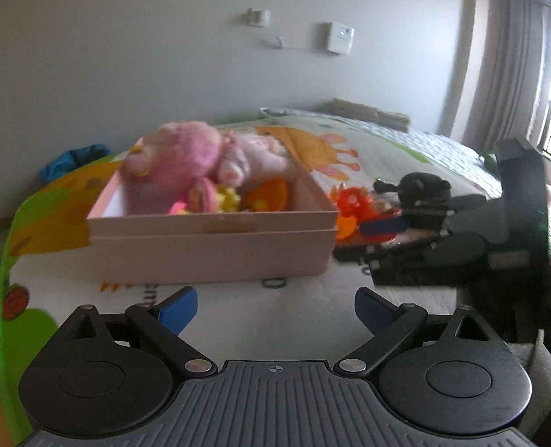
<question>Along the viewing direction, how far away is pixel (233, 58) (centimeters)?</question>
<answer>93.5 cm</answer>
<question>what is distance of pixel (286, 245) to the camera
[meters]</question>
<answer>0.204 m</answer>
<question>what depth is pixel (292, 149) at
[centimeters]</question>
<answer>49.2 cm</answer>
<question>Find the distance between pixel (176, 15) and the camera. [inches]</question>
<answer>29.0 in</answer>
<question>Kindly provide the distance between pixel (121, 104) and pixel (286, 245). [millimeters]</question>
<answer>1052 mm</answer>
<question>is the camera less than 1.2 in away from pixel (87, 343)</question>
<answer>no</answer>
